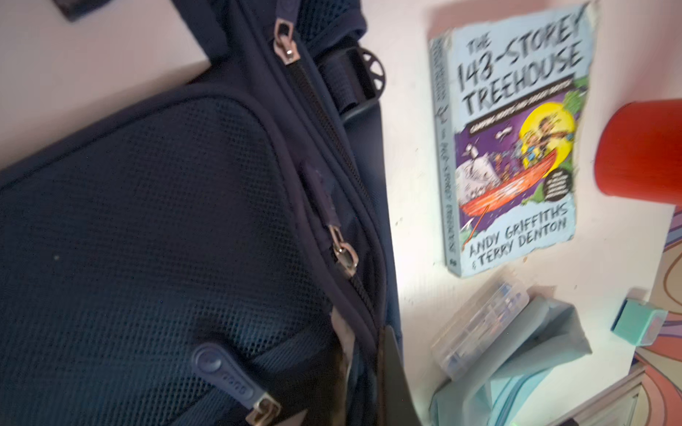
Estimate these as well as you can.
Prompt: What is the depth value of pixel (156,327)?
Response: 13.2 centimetres or so.

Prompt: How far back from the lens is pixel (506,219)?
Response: I'd say 22.8 centimetres.

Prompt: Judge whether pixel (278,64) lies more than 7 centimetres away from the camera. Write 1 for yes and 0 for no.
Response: 1

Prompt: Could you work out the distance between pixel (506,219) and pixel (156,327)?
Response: Looks like 27.5 centimetres.

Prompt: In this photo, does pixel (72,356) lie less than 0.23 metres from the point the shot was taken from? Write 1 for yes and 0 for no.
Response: 1

